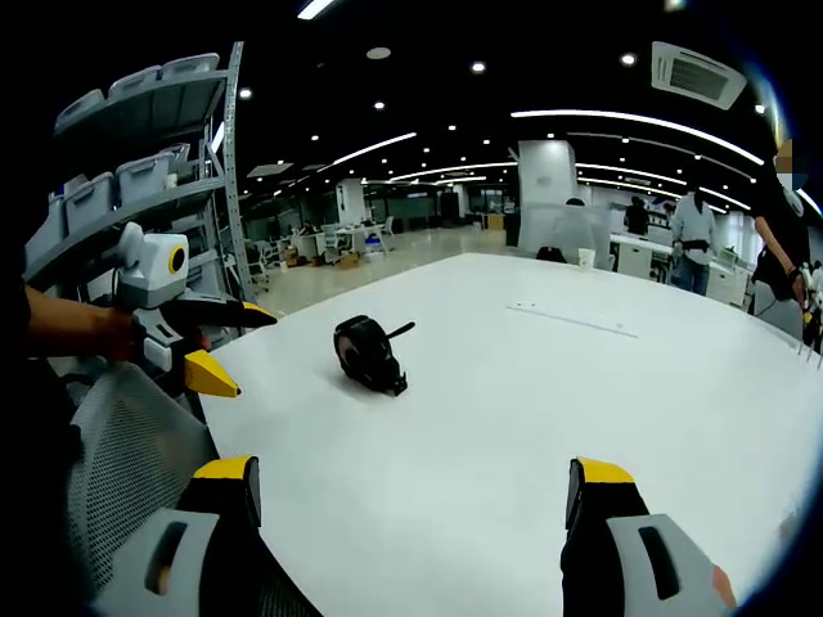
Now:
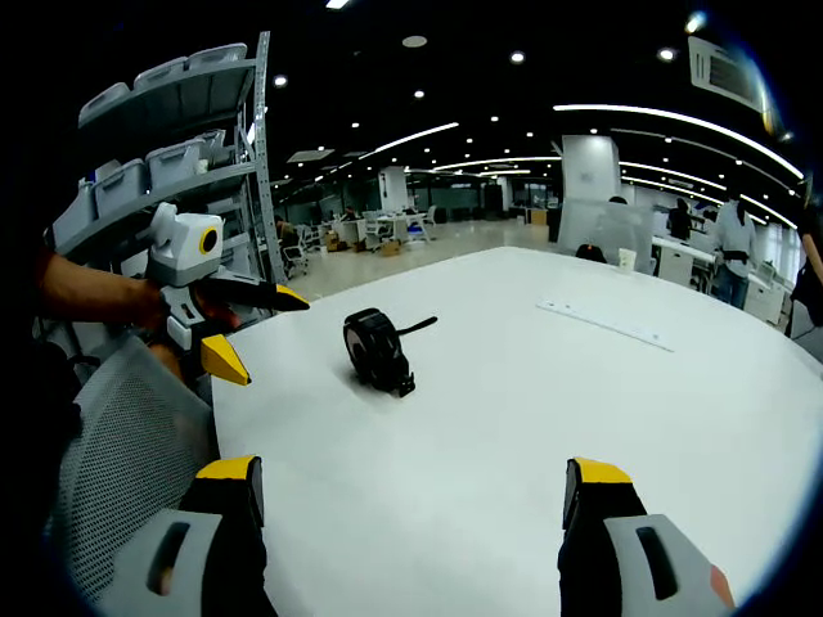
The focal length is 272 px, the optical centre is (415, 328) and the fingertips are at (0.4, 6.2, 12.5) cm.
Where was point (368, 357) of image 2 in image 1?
[361, 361]
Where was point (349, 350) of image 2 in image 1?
[340, 356]
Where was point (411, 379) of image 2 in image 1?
[403, 378]
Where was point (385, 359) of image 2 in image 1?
[377, 361]
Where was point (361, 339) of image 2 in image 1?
[355, 345]
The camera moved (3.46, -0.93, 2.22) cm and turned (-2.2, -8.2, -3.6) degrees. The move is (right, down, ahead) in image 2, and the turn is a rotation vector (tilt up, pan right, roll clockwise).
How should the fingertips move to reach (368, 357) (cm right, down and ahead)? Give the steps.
In image 1: (361, 361)
Lens distortion: small
Without the rotation = (361, 361) rotated by (2.2, 8.2, 3.6) degrees = (399, 348)
Shift in x = 399 - 368 = 31 px
Pixels from centre = 399 - 415 = -16 px
Depth = (focal length * move right - pixels from centre * move ahead) / shift = (272 * 3.46 - (-16) * 2.22) / 31 = (941.12 - (-35.52)) / 31 = 976.64 / 31 = 31.5 cm
Right of the camera = (x - centre x) * depth / focal length = (368 - 415) * 31.5 / 272 = -5.4 cm
Down from the camera = (y - centre y) * depth / focal length = (357 - 328) * 31.5 / 272 = 3.4 cm
Offset = (right, down, depth) - fingertips = (-5.4, 3.4, 31.5) - (0.4, 6.2, 12.5) = (-5.8, -2.8, 19.0) cm
Between the fingers? no
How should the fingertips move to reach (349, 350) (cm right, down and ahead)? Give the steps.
In image 1: (340, 356)
Lens distortion: small
Without the rotation = (340, 356) rotated by (2.2, 8.2, 3.6) degrees = (379, 341)
Shift in x = 379 - 349 = 30 px
Pixels from centre = 379 - 415 = -36 px
Depth = (focal length * move right - pixels from centre * move ahead) / shift = (272 * 3.46 - (-36) * 2.22) / 30 = (941.12 - (-79.92)) / 30 = 1021.04 / 30 = 34.0 cm
Right of the camera: about -8.5 cm
Down from the camera: about 2.8 cm
Offset = (right, down, depth) - fingertips = (-8.5, 2.8, 34.0) - (0.4, 6.2, 12.5) = (-8.9, -3.4, 21.5) cm
Between the fingers? no
